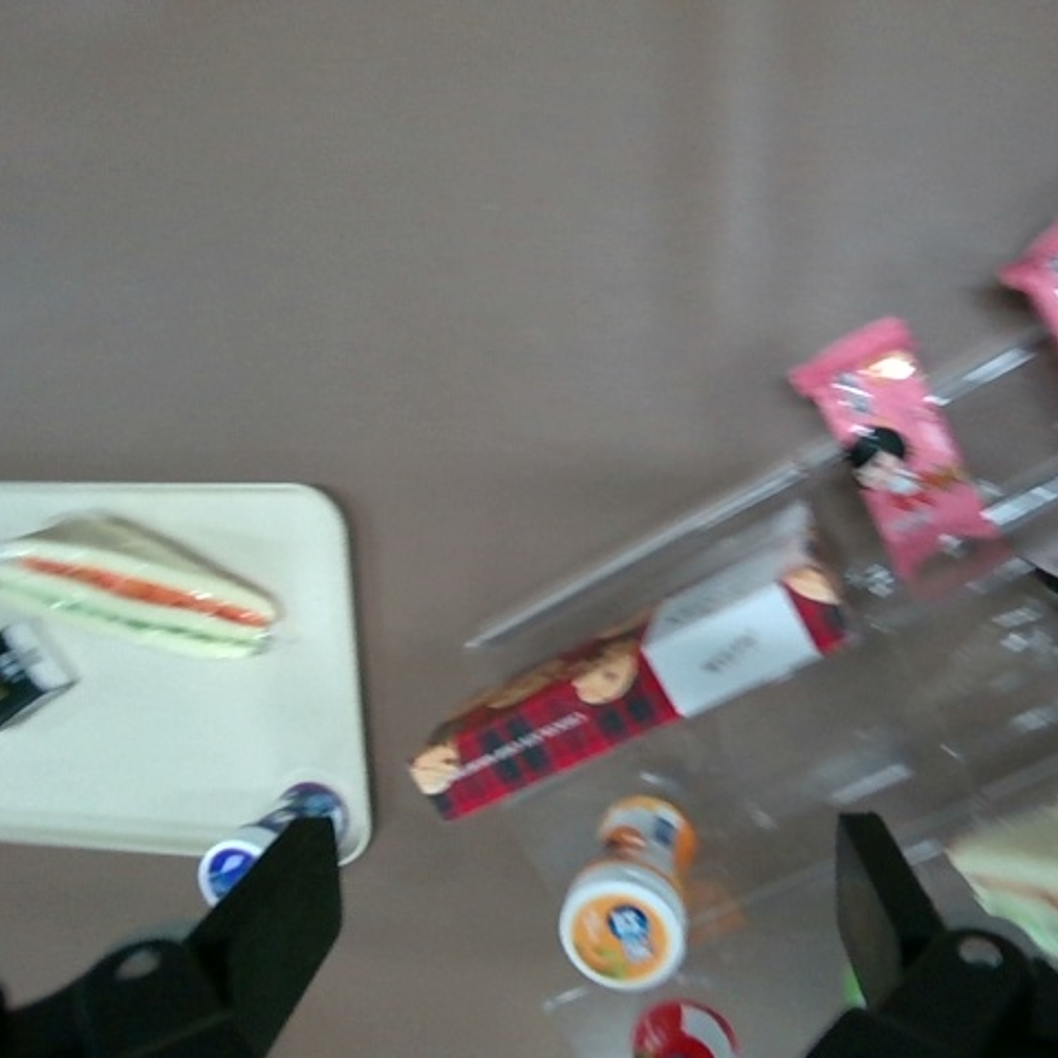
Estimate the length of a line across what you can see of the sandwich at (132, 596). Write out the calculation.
True span: about 7.5 cm
Opposite edges: (122, 635), (151, 529)
Apparent span = sqrt((151 - 122)^2 + (635 - 529)^2) = 110 px
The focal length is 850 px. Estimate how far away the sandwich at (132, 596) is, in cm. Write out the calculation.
Depth = focal length * true span / apparent span = 850 * 7.5 / 110 = 58.0 cm
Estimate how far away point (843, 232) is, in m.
0.472
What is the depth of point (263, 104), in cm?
51.3
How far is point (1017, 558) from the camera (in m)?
0.415
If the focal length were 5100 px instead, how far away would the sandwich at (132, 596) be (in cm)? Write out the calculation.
Depth = focal length * true span / apparent span = 5100 * 7.5 / 110 = 347.7 cm
